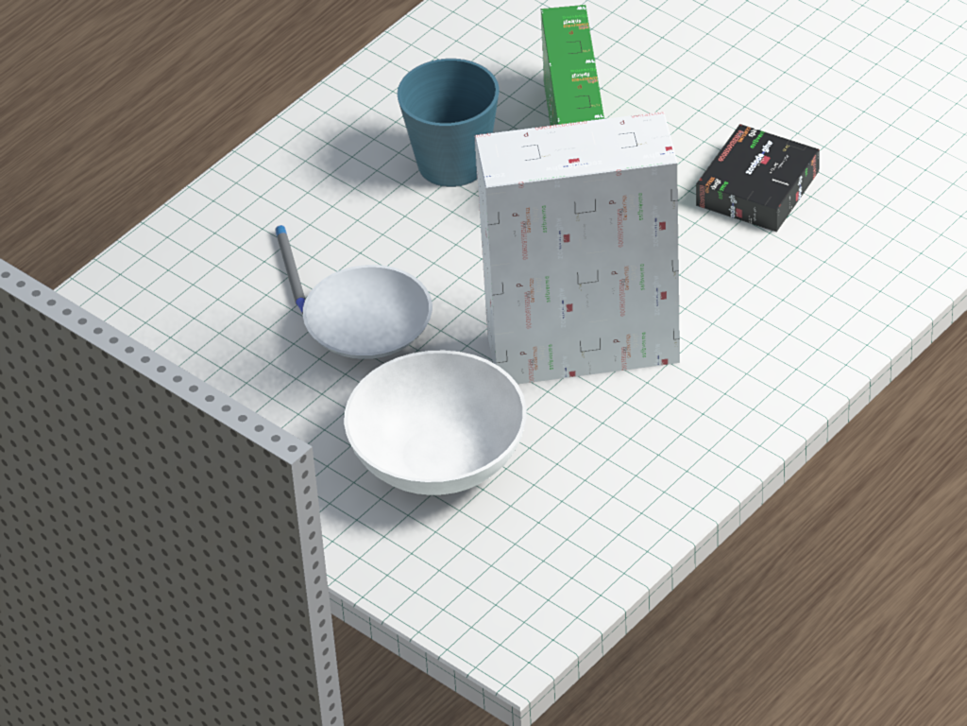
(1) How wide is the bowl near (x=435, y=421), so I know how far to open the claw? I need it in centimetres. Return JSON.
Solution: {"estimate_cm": 14}
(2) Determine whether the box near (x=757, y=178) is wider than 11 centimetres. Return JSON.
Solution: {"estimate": false}
